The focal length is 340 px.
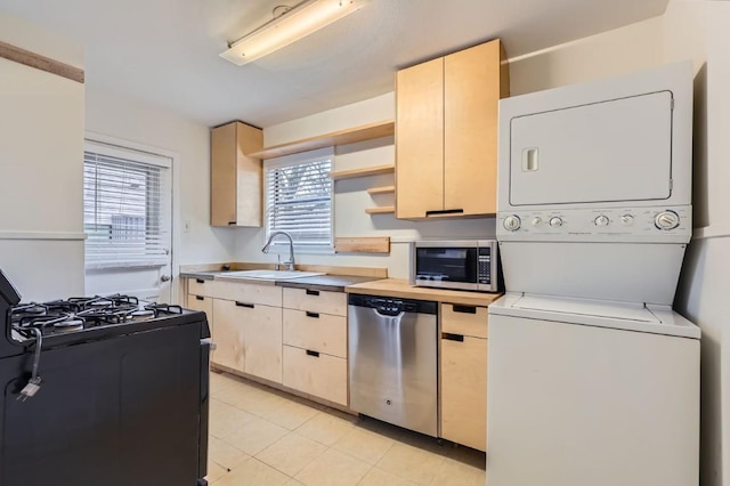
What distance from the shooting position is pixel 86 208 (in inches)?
106

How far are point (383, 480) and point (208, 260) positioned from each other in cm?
270

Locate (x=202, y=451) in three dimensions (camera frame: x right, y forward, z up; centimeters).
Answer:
(-58, 123, -75)

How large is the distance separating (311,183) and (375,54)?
4.40 feet

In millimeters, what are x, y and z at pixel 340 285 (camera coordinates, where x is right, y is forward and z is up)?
(-160, 2236, -278)

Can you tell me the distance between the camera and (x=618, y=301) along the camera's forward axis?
1.40 m

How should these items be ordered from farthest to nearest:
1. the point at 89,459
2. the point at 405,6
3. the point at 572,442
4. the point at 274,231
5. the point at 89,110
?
the point at 274,231 > the point at 89,110 > the point at 405,6 > the point at 572,442 > the point at 89,459

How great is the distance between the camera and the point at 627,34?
1.93m

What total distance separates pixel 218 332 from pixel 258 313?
551 millimetres

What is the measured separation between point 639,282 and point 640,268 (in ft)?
0.19

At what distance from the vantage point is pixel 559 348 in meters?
1.25

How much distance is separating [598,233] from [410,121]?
136 cm

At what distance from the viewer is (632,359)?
1.14 m

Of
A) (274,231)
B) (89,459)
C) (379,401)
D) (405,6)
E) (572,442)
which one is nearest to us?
(89,459)

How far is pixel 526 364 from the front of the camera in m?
1.30

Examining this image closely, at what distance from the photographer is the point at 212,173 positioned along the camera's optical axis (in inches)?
138

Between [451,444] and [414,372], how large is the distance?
0.49 meters

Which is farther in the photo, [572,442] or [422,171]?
[422,171]

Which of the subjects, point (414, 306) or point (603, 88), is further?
point (414, 306)

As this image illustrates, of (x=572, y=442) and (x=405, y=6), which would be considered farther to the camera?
(x=405, y=6)

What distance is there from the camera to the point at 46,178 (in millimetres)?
1944

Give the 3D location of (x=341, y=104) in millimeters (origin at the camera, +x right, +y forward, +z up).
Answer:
(-202, 2961, 1195)

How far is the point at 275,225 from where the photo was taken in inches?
137
